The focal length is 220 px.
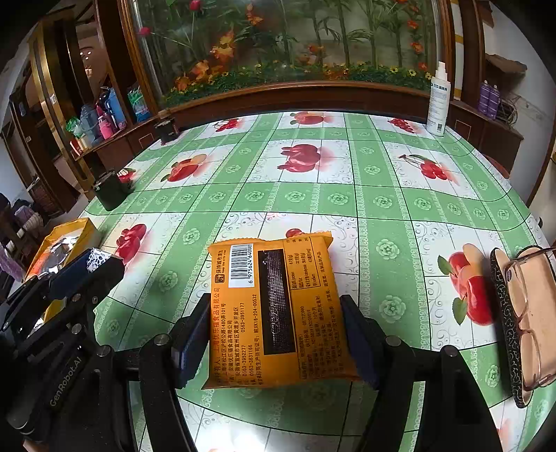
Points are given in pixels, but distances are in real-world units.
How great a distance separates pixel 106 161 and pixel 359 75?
1.826 meters

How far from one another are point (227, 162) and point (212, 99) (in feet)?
3.238

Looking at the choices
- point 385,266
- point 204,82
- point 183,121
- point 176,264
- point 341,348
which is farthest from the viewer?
point 183,121

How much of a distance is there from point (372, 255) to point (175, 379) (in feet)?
0.572

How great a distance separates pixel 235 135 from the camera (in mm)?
430

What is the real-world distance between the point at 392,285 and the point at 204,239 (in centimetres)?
19.0

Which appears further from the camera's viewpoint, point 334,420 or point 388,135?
point 388,135

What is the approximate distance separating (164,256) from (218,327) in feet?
0.505

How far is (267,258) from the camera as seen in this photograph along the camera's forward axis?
0.400 ft

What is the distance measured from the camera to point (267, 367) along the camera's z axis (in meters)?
0.082

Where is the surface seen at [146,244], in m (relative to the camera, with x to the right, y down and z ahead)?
(-0.164, 0.021, 0.232)

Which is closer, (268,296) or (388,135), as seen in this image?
(268,296)

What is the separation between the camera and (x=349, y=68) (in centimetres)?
87.8

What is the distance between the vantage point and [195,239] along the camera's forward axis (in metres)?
0.224

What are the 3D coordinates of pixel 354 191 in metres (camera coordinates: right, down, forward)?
(0.091, -0.042, 0.243)

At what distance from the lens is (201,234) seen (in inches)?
8.98

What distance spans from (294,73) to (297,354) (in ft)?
4.105

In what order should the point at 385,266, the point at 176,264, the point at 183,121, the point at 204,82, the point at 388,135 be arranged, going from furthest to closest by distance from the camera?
the point at 183,121
the point at 204,82
the point at 388,135
the point at 176,264
the point at 385,266

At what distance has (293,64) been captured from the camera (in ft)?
3.049

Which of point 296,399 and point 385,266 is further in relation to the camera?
point 385,266

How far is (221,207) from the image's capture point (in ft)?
0.839

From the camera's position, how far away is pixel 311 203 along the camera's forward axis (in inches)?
9.31

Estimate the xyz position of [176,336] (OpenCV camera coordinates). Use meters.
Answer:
(-0.042, 0.045, 0.073)
